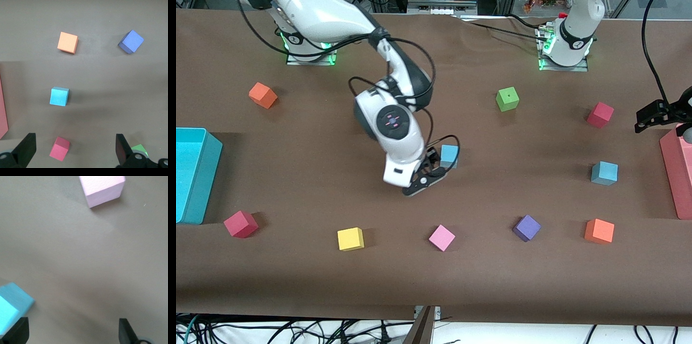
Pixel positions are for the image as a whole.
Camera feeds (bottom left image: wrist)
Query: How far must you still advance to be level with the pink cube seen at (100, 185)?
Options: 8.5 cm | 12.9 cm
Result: 8.5 cm
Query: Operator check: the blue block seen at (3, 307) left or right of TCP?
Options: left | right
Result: left
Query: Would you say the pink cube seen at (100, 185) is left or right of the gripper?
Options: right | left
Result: right
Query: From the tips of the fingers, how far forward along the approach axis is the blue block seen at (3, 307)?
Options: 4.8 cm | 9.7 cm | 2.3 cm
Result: 9.7 cm
